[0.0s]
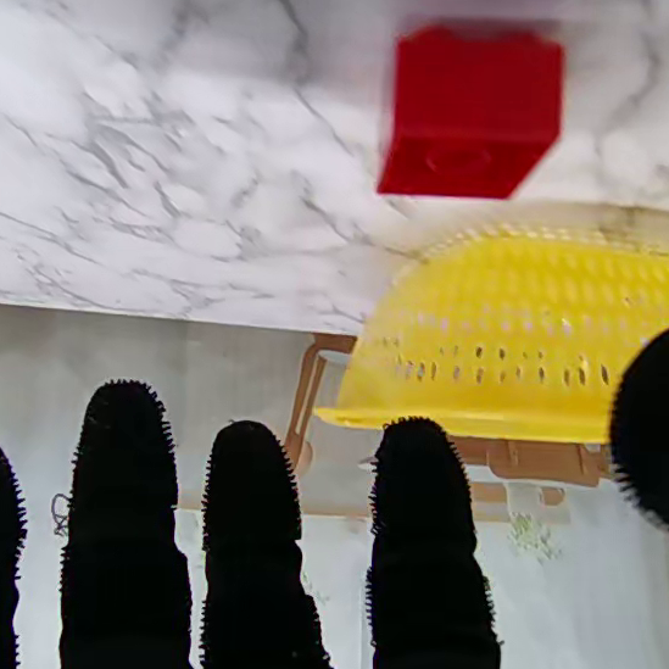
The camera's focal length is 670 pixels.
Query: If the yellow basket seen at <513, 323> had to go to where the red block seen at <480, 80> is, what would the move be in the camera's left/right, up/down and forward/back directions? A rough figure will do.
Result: 0.04 metres to the left; 0.04 metres up; 0.09 metres back
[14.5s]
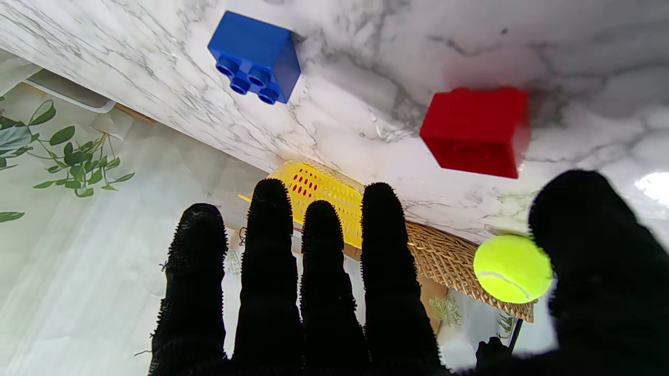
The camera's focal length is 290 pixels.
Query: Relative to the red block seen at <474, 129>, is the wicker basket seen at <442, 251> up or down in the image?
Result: Down
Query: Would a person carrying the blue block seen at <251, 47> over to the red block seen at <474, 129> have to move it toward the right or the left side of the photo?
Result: Right
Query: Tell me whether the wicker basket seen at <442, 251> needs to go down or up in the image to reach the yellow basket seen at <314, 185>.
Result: Up
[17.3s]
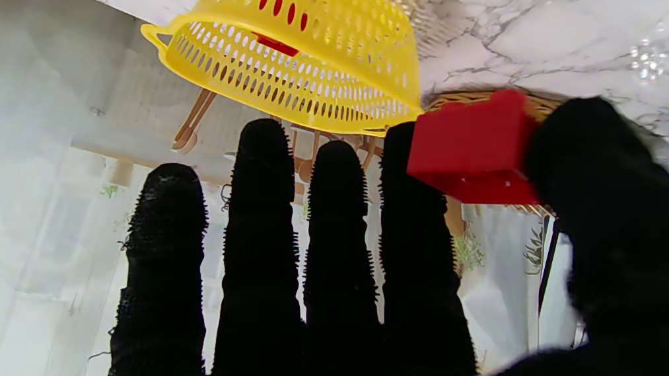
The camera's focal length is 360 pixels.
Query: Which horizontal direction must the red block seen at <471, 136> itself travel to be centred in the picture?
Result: Left
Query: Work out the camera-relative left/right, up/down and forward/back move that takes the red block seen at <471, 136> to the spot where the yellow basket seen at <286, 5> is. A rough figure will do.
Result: 0.05 metres to the left; 0.07 metres up; 0.09 metres forward
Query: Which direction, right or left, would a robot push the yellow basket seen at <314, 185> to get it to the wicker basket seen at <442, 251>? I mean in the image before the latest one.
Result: Right
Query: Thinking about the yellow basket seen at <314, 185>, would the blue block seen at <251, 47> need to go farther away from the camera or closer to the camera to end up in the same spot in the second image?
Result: Farther
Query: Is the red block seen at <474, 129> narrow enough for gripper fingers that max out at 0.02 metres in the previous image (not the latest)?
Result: No
